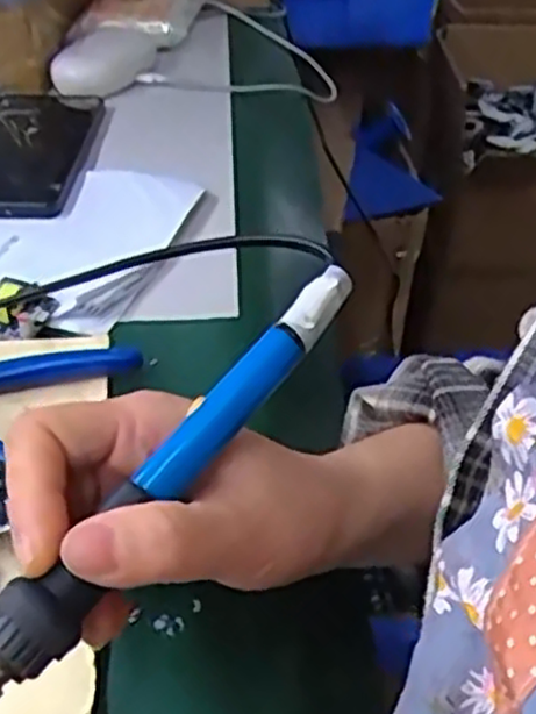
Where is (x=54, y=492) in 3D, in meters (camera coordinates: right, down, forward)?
(-0.056, 0.035, 0.218)

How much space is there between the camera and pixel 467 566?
22.4 centimetres

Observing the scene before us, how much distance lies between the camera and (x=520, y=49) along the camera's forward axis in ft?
4.510

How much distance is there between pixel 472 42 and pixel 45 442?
50.81 inches

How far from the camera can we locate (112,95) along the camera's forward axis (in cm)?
61.9

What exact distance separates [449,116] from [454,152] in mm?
92

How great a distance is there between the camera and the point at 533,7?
1404 mm

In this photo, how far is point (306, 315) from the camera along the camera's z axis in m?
0.251

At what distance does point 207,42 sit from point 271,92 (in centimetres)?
10.5

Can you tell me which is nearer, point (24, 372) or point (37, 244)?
point (24, 372)

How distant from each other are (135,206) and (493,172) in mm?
921

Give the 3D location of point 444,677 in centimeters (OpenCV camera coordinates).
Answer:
(4.7, 8.6, 22.7)

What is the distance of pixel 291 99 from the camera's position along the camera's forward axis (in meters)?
0.675

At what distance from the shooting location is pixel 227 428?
0.239 metres

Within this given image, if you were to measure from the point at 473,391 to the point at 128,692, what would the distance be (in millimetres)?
158

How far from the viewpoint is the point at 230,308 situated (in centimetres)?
41.6

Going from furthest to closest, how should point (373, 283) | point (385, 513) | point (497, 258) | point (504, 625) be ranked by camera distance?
1. point (497, 258)
2. point (373, 283)
3. point (385, 513)
4. point (504, 625)

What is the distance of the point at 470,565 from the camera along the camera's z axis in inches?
8.82

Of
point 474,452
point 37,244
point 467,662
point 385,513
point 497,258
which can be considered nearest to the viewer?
point 467,662

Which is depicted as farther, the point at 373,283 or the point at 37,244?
the point at 373,283

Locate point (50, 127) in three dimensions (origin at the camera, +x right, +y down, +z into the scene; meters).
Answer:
(-0.166, -0.175, 0.647)

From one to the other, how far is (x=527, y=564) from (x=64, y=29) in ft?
1.995

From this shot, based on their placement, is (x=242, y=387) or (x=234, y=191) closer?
(x=242, y=387)
